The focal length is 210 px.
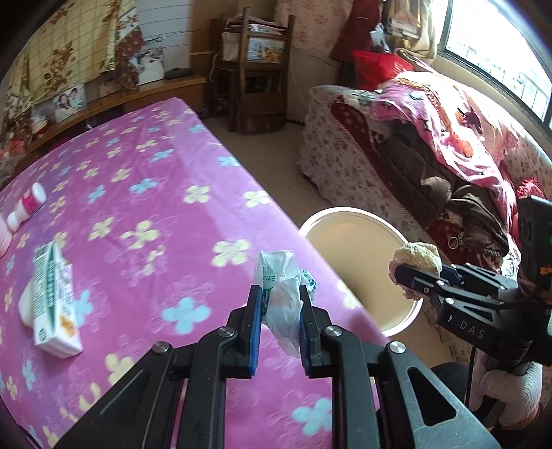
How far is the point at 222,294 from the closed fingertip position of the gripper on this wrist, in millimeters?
79

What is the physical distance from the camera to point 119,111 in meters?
0.868

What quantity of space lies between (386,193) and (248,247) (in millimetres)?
566

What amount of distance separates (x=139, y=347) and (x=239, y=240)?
0.506 feet

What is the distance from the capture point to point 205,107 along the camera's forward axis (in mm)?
1390

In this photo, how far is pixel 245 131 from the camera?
4.174ft

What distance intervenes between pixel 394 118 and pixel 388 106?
0.131 ft

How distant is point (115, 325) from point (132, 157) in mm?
310

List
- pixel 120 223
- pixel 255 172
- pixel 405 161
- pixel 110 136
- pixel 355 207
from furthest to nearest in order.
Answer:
pixel 255 172, pixel 355 207, pixel 405 161, pixel 110 136, pixel 120 223

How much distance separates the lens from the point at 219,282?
7.77 inches

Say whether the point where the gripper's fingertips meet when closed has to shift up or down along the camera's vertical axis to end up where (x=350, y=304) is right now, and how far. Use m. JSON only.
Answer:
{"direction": "down", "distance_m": 0.034}

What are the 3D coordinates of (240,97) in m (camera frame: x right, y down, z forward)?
(-0.215, -0.851, 1.077)

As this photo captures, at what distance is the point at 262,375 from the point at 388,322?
32.5 centimetres

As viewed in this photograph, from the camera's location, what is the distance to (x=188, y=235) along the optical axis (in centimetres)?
22.6

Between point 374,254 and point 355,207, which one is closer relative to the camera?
point 374,254

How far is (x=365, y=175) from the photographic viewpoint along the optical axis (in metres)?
0.666

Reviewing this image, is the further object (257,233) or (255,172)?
(255,172)

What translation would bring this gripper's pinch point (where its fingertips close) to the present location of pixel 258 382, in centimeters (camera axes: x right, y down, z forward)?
(-1.3, 8.4, 1.4)

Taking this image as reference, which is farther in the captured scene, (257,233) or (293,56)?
(293,56)

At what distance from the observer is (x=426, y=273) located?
0.469 feet

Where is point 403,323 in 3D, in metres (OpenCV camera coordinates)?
(0.203, 0.136, 0.273)

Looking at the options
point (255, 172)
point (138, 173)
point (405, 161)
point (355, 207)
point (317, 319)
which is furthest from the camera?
point (255, 172)

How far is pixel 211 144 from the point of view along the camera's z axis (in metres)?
0.358

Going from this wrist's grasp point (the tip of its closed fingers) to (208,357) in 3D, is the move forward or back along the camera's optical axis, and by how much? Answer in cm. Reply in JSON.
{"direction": "back", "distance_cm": 7.1}

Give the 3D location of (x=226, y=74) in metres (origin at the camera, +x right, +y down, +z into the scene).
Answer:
(-0.316, -1.059, 1.049)

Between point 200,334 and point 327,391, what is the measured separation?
4.78 inches

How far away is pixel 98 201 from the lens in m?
0.238
